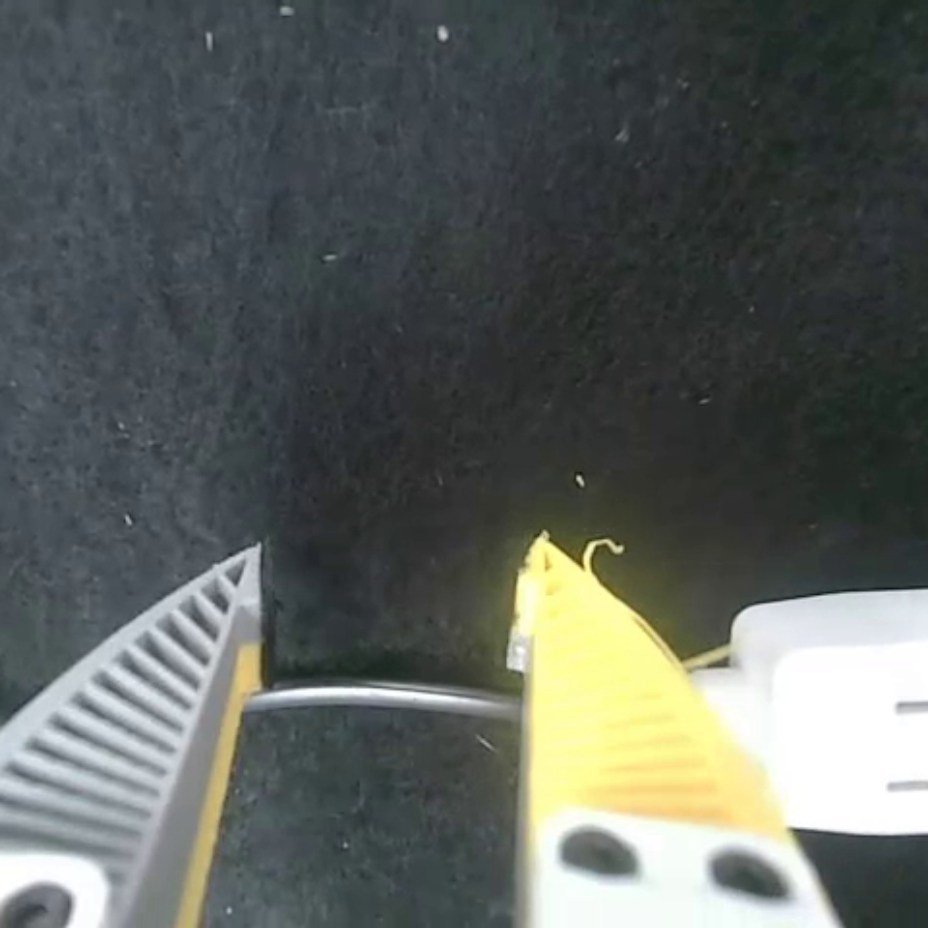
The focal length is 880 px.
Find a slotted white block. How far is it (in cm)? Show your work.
Pixel: (867, 706)
Endpoints: (848, 592), (848, 834)
Span in the image = 834 - 592 = 242 px
Physical span ~ 3.2 cm
Distance = focal length * physical span / span in the image = 880 * 3.2 / 242 = 11.6 cm
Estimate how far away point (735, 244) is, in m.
0.12
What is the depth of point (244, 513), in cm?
13.1
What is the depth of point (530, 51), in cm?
11.7
